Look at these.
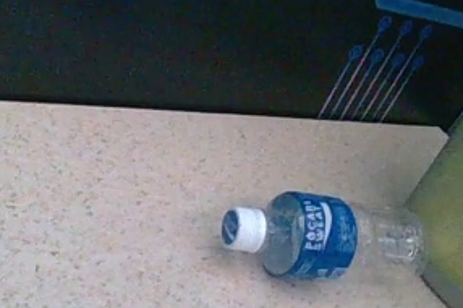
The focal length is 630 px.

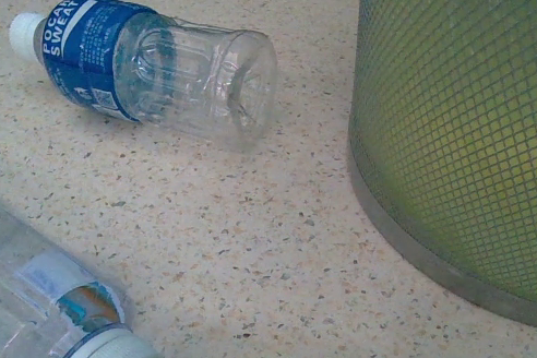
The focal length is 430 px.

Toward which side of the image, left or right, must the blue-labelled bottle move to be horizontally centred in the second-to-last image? Left
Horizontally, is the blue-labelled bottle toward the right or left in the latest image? Left
